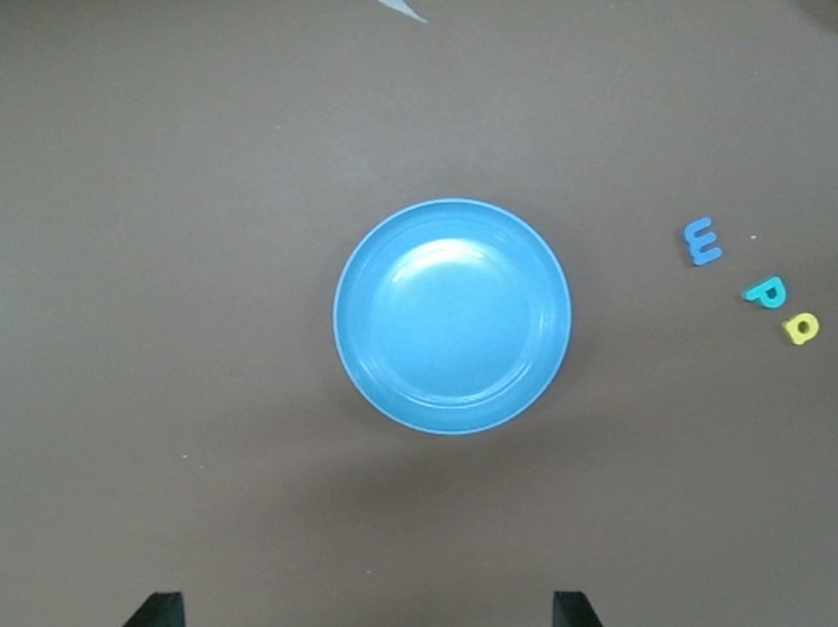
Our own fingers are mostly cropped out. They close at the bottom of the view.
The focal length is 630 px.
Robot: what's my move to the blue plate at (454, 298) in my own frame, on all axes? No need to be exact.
5 cm right / 9 cm up / 38 cm forward
